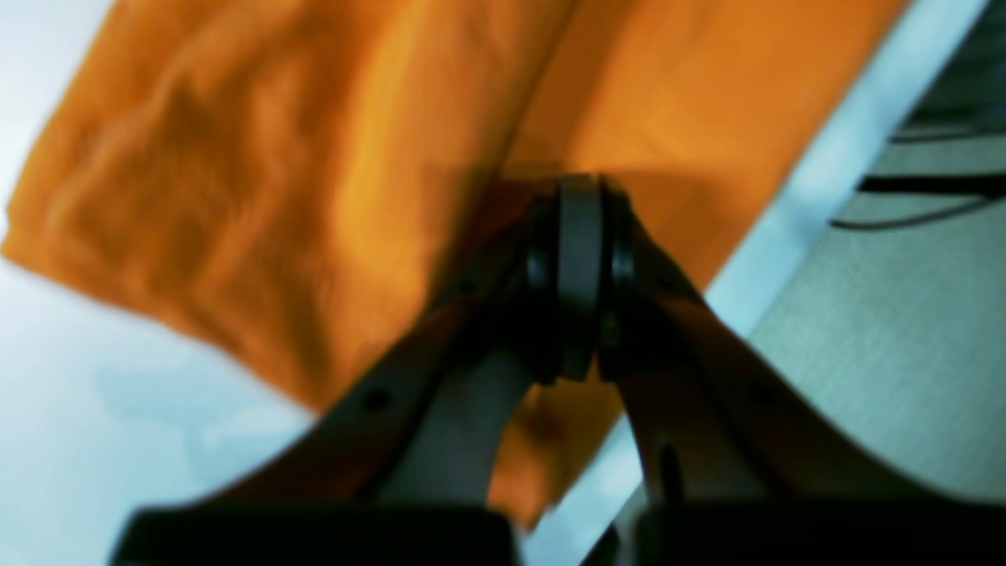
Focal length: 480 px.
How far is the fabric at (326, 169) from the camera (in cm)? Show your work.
True size ≈ 20.0 cm
Edges: (25, 169), (788, 169)
Apparent size = 788 - 25 = 763 px
Distance = focal length · true size / apparent size = 480 · 20.0 / 763 = 12.6 cm
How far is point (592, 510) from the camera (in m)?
0.157
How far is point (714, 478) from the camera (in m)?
0.064
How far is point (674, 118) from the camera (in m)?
0.136
